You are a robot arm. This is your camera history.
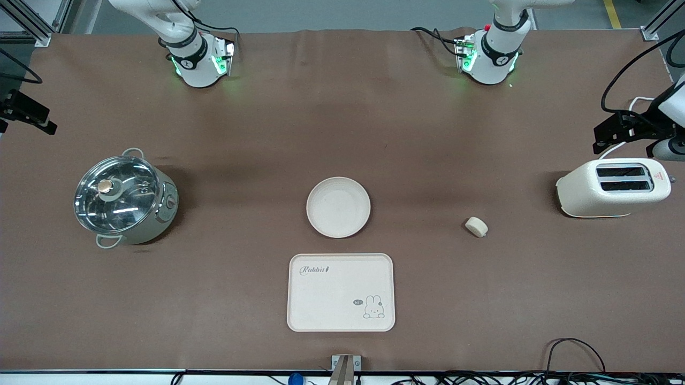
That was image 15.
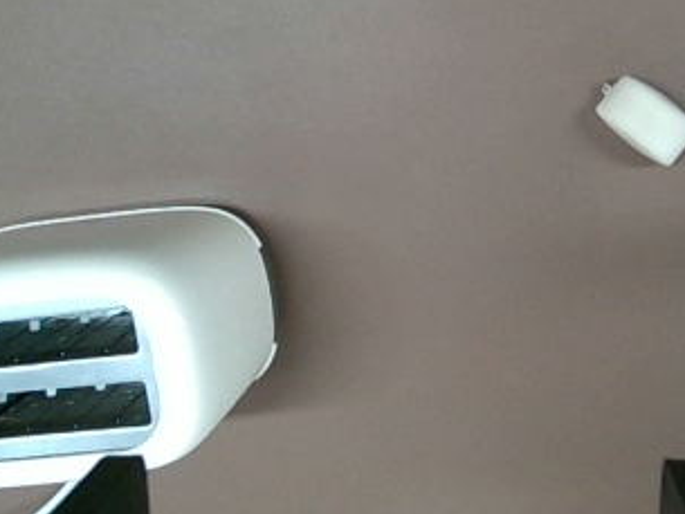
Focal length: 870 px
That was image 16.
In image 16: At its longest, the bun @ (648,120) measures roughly 67 mm.
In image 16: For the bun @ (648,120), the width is 40 mm.
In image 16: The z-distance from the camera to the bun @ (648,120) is 560 mm.
